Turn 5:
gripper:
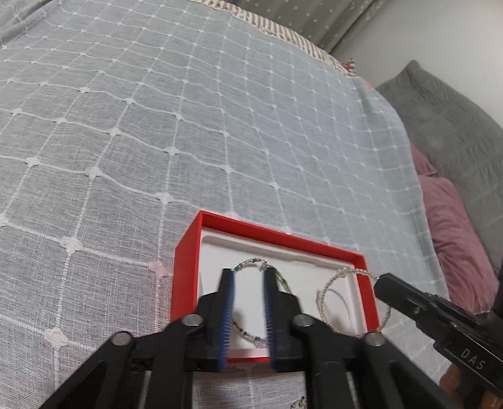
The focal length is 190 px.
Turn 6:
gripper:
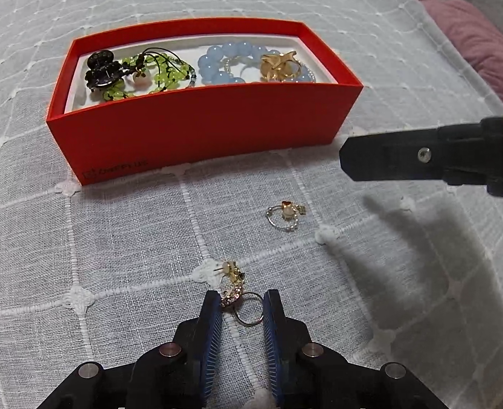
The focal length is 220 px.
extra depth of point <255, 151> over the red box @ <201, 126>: 3.6 centimeters
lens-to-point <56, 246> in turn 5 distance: 12.3 centimeters
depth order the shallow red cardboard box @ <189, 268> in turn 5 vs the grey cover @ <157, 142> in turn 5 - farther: the grey cover
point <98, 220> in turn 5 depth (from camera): 15.5 centimeters
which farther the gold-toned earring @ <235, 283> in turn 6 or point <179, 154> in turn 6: point <179, 154> in turn 6
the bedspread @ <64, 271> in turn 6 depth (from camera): 11.1 centimeters
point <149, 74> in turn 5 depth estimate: 32.0 centimeters
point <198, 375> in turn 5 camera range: 13.2 centimeters
